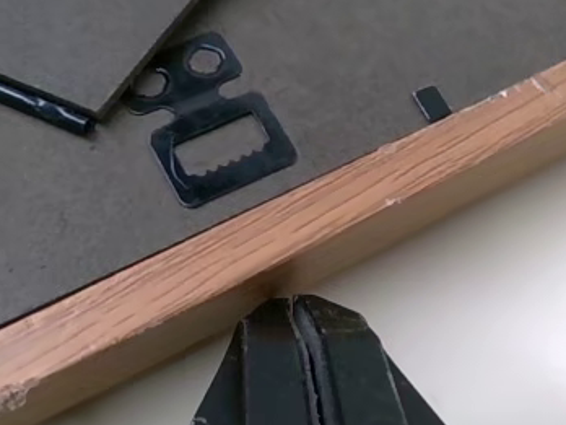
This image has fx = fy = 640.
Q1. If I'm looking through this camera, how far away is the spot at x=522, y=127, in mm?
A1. Somewhere near 105 mm.

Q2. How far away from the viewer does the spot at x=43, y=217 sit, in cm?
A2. About 9.4 cm from the camera.

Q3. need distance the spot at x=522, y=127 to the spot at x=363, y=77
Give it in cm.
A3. About 2.7 cm, straight-line.

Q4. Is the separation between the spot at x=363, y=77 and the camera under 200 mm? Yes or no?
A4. yes

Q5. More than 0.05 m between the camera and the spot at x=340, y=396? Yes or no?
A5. yes

